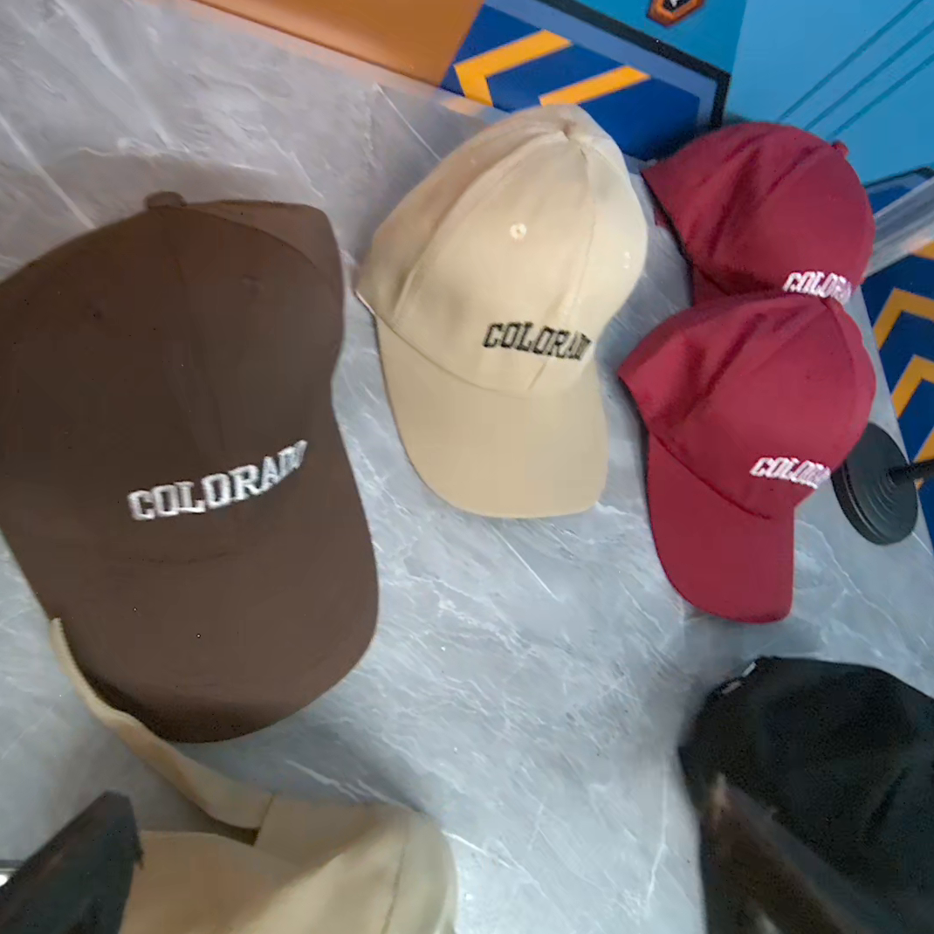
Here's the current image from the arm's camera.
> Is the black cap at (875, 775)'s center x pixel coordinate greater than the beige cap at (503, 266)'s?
Yes
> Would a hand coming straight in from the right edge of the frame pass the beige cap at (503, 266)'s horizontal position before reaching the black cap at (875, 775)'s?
No
